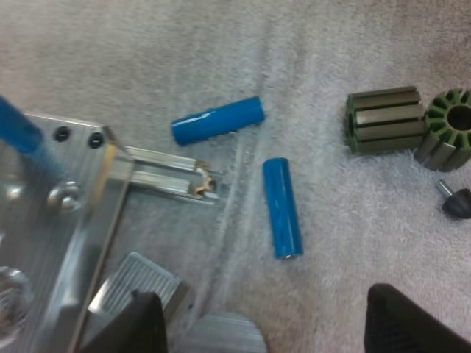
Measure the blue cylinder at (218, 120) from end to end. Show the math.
True size ≈ 6.4 cm
Edges: (173, 135), (261, 107)
Size in the image = √((261 − 173)² + (135 − 107)²) = 92 px
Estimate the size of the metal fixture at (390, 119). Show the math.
True size ≈ 5.1 cm
Edges: (345, 125), (423, 115)
Size in the image = √((423 − 345)² + (125 − 115)²) = 79 px
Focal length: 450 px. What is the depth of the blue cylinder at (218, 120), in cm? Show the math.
Depth = focal length × true size / size in the image = 450 × 6.4 / 92 = 31.3 cm
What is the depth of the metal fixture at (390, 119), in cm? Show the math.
Depth = focal length × true size / size in the image = 450 × 5.1 / 79 = 29.1 cm
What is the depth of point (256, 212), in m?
0.301
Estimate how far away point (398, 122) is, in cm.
27.6
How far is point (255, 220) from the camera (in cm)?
29.9
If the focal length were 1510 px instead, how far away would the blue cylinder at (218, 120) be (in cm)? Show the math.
Depth = focal length × true size / size in the image = 1510 × 6.4 / 92 = 105.0 cm
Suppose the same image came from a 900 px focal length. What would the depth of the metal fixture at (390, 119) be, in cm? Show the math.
Depth = focal length × true size / size in the image = 900 × 5.1 / 79 = 58.1 cm
